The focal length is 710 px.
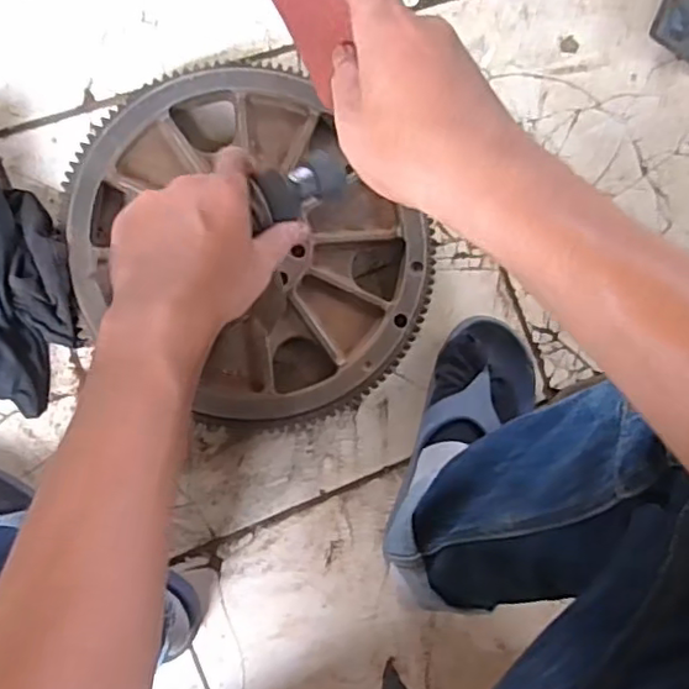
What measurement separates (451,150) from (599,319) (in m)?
0.087

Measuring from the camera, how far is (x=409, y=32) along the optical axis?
293 millimetres

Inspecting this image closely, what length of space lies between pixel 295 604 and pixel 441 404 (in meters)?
0.227

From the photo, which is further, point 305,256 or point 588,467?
point 305,256

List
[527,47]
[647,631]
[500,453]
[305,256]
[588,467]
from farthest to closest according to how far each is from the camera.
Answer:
[527,47]
[305,256]
[500,453]
[588,467]
[647,631]

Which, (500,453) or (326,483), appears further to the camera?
(326,483)

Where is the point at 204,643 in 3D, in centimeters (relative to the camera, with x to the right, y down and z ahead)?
(-12.3, 26.9, 62.8)

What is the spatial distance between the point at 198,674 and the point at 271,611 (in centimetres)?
8.2

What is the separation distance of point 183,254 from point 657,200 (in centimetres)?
56.0

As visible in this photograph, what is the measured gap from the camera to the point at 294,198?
0.440m

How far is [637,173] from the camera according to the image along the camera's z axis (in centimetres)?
73.2

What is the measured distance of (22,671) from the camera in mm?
222

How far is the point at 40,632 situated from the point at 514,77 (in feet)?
2.194

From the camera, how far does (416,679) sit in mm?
655

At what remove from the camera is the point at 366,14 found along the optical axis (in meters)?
0.299

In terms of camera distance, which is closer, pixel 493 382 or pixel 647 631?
pixel 647 631

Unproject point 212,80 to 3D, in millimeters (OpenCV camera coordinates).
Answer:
(-111, -223, 626)

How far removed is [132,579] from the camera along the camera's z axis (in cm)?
26.3

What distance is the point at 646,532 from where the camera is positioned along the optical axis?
1.081ft

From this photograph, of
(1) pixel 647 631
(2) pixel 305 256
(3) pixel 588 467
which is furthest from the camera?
(2) pixel 305 256

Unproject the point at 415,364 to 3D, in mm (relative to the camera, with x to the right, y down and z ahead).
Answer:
(70, 22, 682)

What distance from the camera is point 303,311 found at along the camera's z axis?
24.78 inches

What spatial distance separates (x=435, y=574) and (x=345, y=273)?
0.276m
